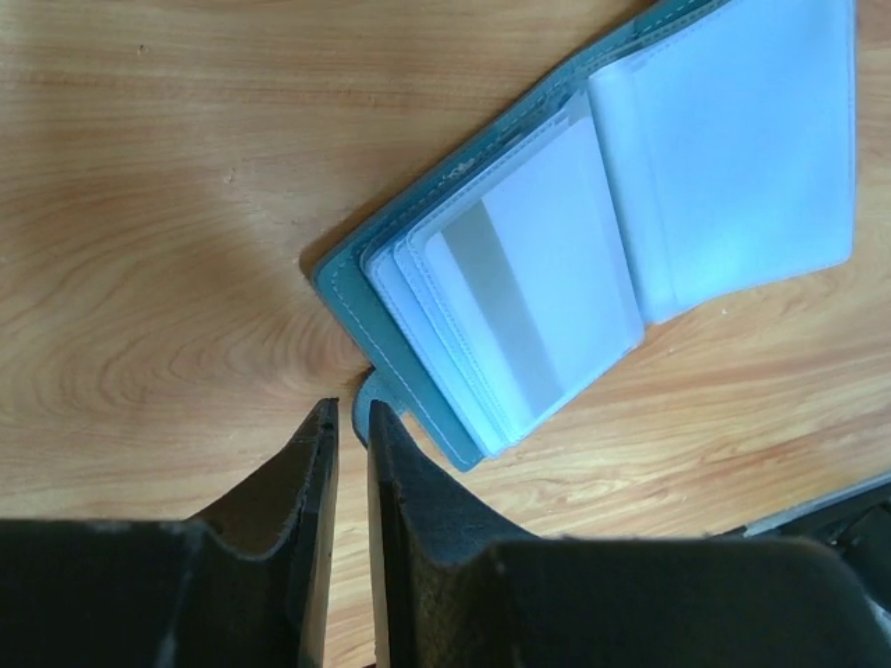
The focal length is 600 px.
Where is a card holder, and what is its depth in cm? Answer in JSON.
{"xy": [500, 279], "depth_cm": 15.9}
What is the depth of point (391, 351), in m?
0.163
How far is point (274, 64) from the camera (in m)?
0.121
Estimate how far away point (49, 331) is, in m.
0.129
